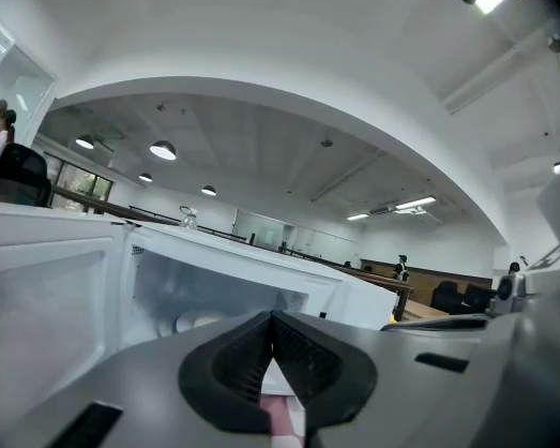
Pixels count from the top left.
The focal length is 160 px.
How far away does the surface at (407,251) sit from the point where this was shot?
The depth is 4392 millimeters.

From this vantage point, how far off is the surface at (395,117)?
Approximately 1173 millimeters.

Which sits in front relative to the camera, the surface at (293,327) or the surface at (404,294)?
The closer one is the surface at (293,327).

